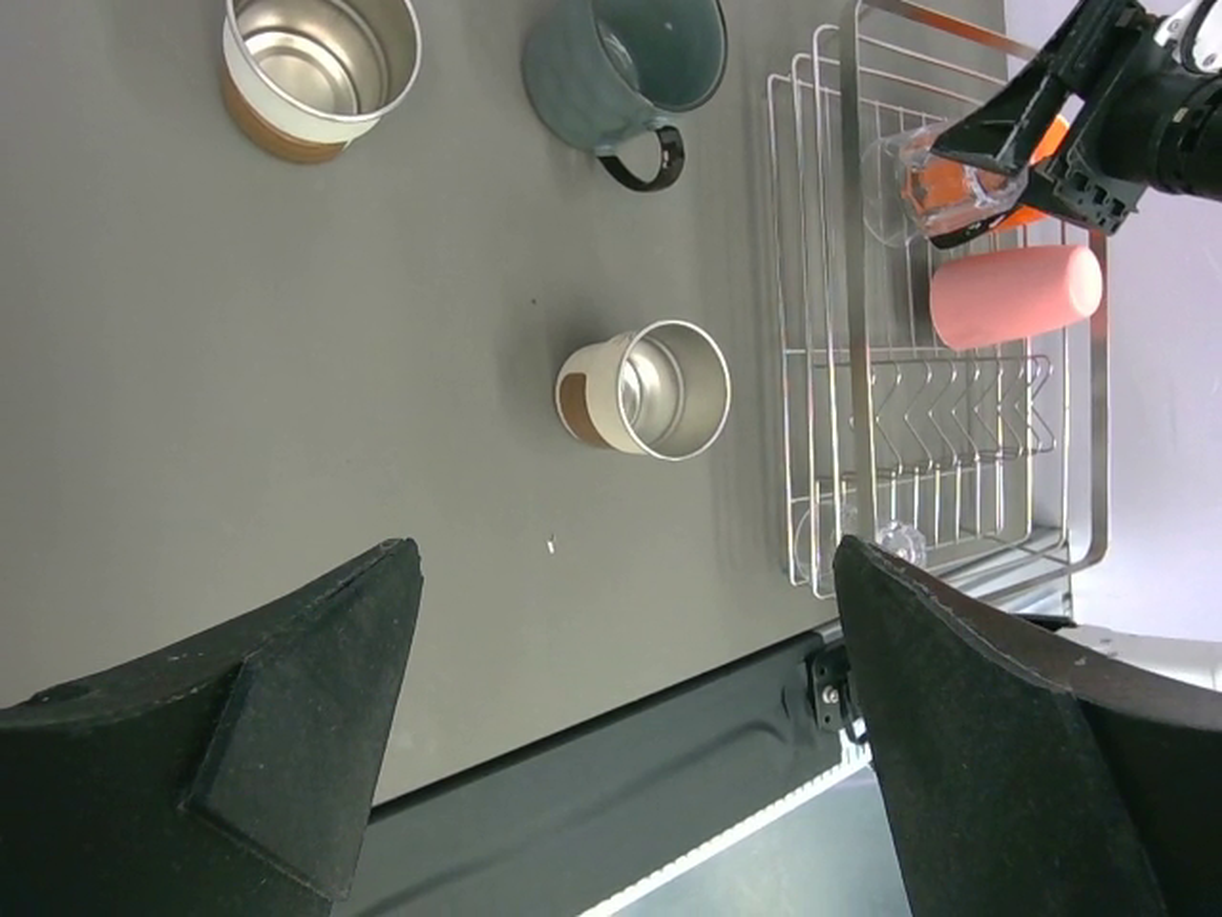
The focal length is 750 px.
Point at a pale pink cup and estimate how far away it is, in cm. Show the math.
Location: (995, 297)
Edge pixels: (1009, 251), (1024, 336)
Apparent size = sqrt((1024 - 1009)**2 + (336 - 251)**2) = 86 px
Actual size ~ 6.6 cm
Distance from the camera = focal length * actual size / apparent size = 750 * 6.6 / 86 = 57.6 cm
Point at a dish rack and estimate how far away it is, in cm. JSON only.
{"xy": [978, 449], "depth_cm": 71.1}
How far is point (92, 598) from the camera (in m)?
0.338
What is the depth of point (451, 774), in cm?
43.7
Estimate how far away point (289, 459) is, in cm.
38.1
